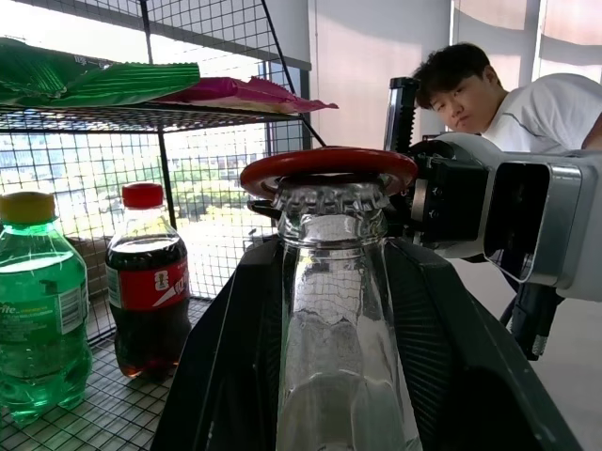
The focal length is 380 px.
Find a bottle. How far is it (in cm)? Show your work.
Position in the image: (44, 351)
Edges: (45, 194), (45, 410)
Apparent span = 410 − 194 = 216 px
True span ≈ 15.0 cm
Distance from the camera = focal length × true span ÷ apparent span = 380 × 15.0 ÷ 216 = 26.4 cm
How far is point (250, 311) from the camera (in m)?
0.07
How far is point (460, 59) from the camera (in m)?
0.98
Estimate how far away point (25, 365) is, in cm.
24.2
